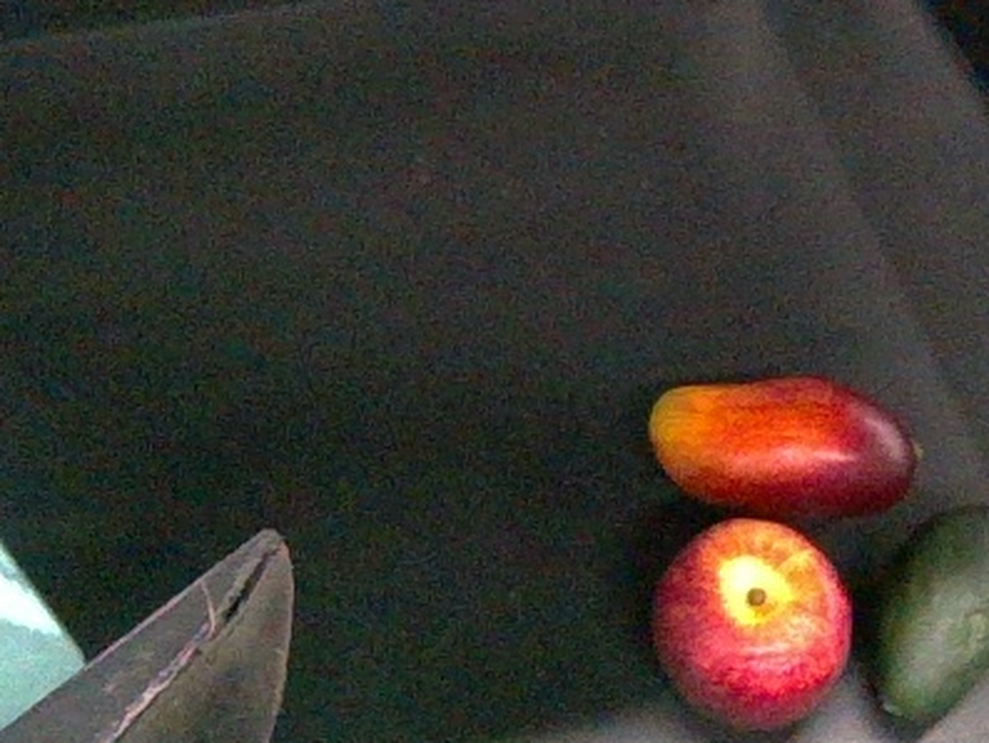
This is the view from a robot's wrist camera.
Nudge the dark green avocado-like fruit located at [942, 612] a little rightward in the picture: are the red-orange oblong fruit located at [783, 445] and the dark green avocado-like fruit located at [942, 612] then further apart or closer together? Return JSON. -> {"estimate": "further apart"}
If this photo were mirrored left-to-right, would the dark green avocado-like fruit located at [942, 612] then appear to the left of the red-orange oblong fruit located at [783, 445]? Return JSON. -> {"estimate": "yes"}
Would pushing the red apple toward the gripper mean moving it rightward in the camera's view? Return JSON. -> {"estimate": "no"}
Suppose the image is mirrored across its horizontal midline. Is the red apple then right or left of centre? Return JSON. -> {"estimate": "right"}
